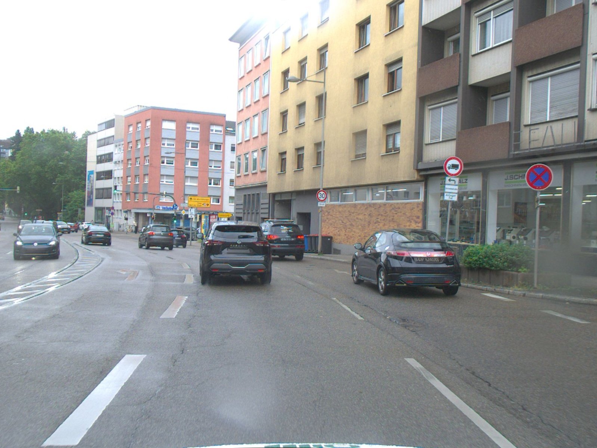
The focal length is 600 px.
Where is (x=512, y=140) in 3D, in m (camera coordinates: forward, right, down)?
(20.62, 7.23, -2.69)

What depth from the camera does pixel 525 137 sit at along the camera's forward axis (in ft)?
67.2

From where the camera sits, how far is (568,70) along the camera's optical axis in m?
19.0

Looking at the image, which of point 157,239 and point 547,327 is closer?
point 547,327

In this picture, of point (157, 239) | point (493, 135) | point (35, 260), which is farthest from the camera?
point (157, 239)

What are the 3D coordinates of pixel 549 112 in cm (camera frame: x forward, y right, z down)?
(1969, 810, -343)

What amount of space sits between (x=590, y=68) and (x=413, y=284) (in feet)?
31.0

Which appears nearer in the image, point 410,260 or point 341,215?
point 410,260

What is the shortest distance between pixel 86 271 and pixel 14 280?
3566 millimetres

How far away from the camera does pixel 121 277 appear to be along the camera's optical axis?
1673 centimetres

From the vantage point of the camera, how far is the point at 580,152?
18230mm

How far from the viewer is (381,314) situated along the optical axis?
10784 mm

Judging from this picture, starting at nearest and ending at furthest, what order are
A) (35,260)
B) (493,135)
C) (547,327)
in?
(547,327) → (493,135) → (35,260)

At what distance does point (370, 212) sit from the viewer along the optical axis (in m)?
31.1

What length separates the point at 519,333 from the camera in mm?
8745

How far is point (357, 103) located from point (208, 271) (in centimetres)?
1985

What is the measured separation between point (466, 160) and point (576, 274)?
258 inches

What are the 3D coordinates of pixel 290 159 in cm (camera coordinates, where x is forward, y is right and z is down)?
(4100, -58, -420)

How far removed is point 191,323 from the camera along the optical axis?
936cm

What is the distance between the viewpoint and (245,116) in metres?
52.6

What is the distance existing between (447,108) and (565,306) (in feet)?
47.7

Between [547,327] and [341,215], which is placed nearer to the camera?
[547,327]

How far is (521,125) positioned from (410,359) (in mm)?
15453
